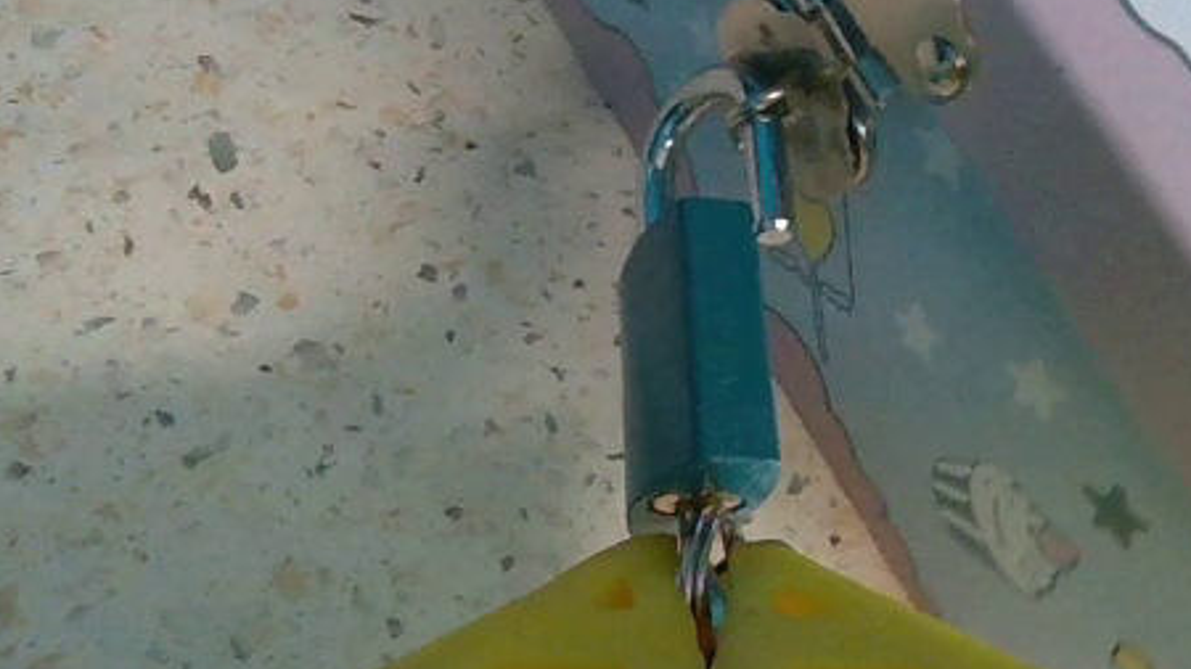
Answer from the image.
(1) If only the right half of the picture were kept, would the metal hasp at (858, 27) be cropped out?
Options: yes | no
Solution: no
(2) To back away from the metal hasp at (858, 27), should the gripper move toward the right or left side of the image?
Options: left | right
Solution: left
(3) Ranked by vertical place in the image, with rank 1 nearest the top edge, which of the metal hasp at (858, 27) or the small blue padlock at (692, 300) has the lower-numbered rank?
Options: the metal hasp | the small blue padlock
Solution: the metal hasp
